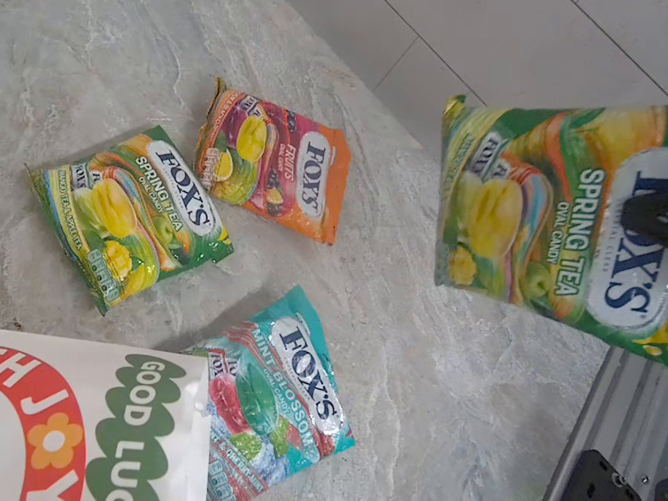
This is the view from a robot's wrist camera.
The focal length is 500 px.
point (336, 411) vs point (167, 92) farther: point (167, 92)
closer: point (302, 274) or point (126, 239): point (126, 239)
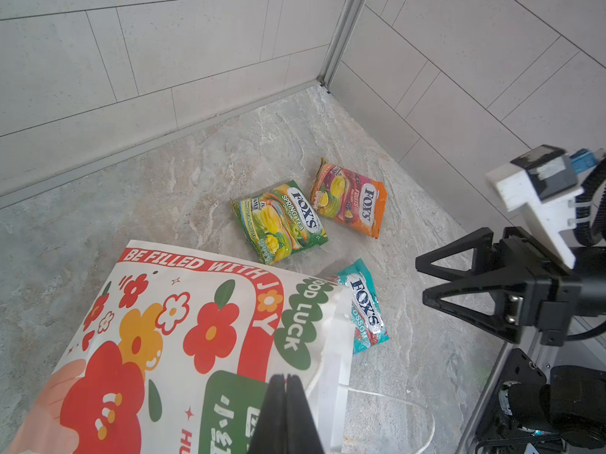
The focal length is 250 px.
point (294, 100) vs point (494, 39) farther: point (294, 100)
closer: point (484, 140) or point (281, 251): point (281, 251)
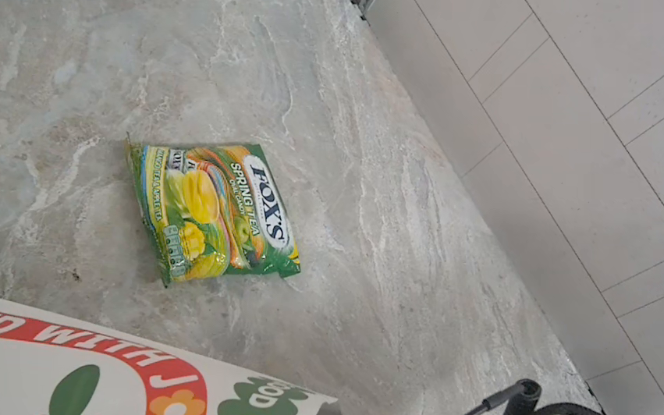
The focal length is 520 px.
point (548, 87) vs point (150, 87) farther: point (548, 87)
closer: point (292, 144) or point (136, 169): point (136, 169)
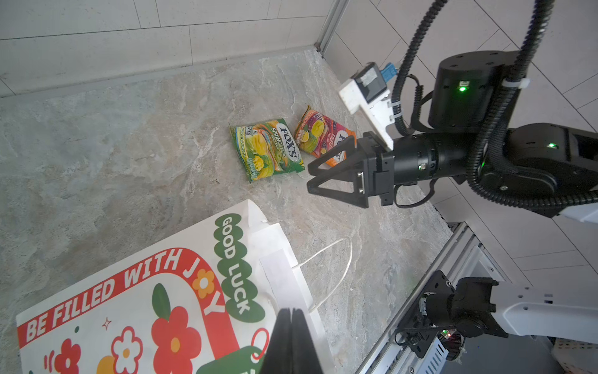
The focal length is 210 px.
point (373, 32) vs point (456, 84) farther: point (373, 32)
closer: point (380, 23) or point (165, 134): point (165, 134)
